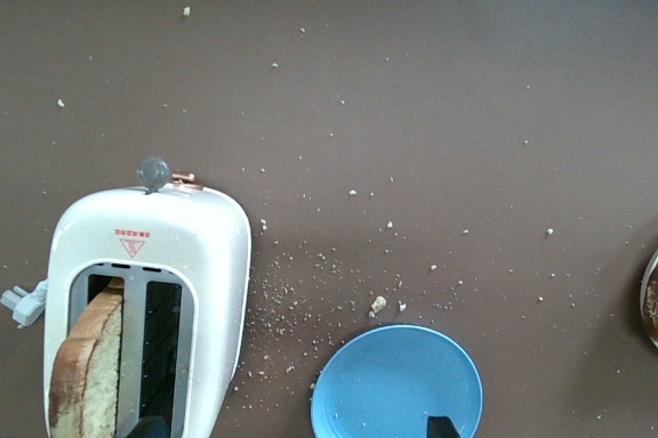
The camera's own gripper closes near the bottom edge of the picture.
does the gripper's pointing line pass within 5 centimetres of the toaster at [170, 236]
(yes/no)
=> no
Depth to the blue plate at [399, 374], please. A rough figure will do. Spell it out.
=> fifty-one centimetres
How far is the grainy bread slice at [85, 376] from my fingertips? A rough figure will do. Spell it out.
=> sixteen centimetres
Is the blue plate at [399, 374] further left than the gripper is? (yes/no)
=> no
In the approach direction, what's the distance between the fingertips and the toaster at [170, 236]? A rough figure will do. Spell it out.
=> fifteen centimetres
